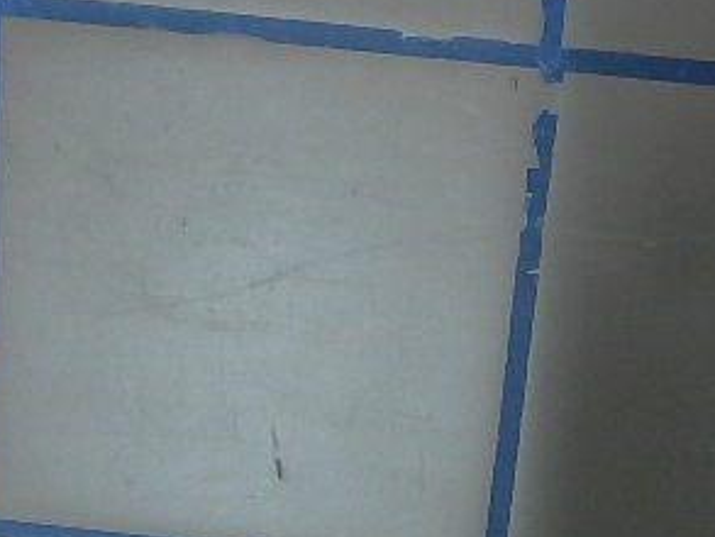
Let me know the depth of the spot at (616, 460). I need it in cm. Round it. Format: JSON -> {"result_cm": 50}
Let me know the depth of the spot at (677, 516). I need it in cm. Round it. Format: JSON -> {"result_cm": 50}
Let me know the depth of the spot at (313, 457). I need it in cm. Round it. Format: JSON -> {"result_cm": 52}
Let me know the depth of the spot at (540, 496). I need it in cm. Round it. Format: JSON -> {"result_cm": 51}
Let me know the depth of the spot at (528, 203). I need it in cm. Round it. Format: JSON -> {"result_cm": 48}
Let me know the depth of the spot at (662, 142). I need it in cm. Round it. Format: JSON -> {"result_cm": 47}
